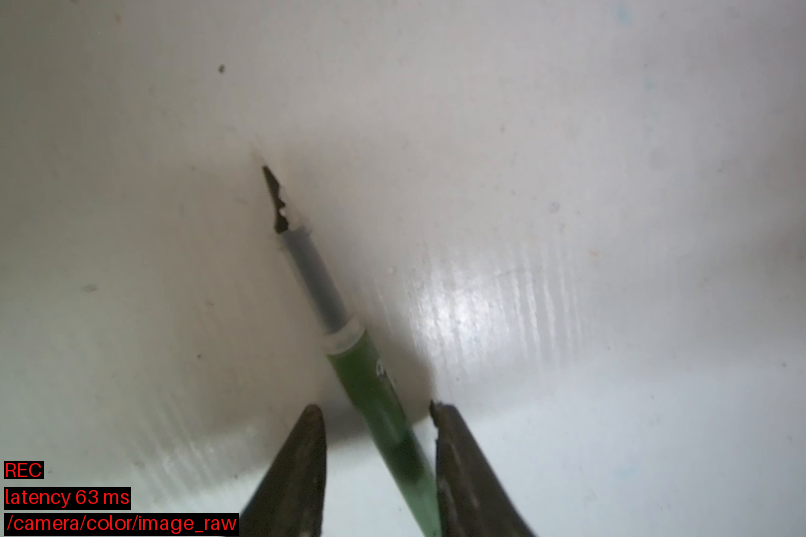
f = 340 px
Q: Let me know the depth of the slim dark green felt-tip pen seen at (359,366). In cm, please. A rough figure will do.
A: 9 cm.
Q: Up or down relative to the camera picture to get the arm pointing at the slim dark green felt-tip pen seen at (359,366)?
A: Up.
